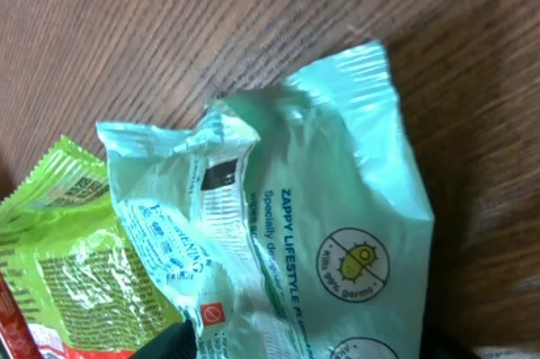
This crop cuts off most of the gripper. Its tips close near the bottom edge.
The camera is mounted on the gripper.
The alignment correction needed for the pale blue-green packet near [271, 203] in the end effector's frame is 0.2 in to the left and 1.4 in up.
